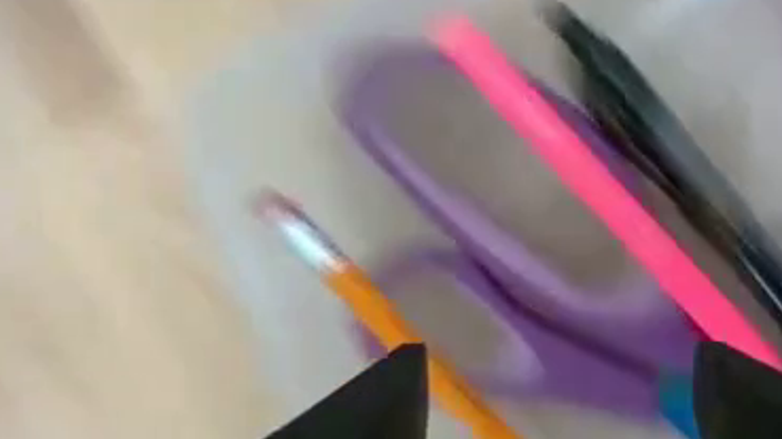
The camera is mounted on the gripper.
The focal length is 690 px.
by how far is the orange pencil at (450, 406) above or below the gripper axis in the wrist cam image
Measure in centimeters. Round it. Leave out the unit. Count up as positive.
-4
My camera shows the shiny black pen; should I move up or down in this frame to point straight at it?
up
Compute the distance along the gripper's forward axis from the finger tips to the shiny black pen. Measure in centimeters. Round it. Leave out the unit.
4
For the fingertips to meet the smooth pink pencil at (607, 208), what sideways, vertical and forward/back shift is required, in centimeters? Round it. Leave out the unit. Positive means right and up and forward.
1, 2, 4
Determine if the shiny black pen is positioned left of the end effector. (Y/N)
N
